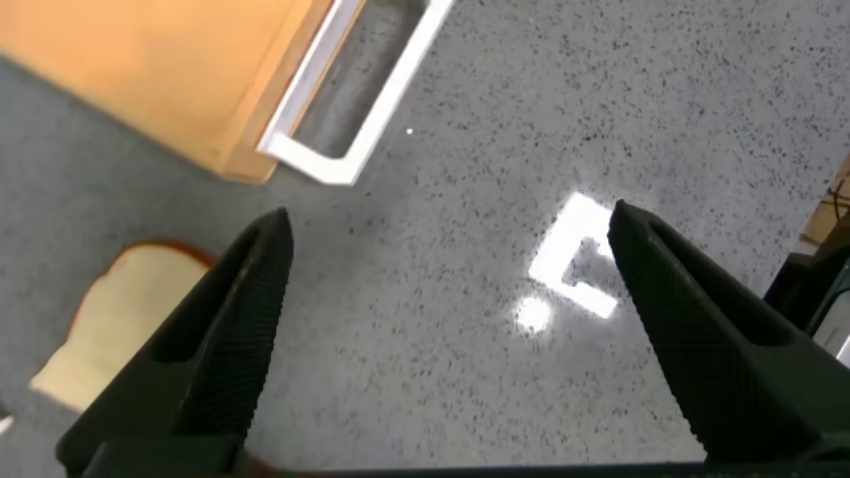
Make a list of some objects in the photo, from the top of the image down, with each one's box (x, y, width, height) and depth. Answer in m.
wooden box: [0, 0, 332, 182]; 0.224 m
bread slice: [29, 243, 182, 169]; 0.283 m

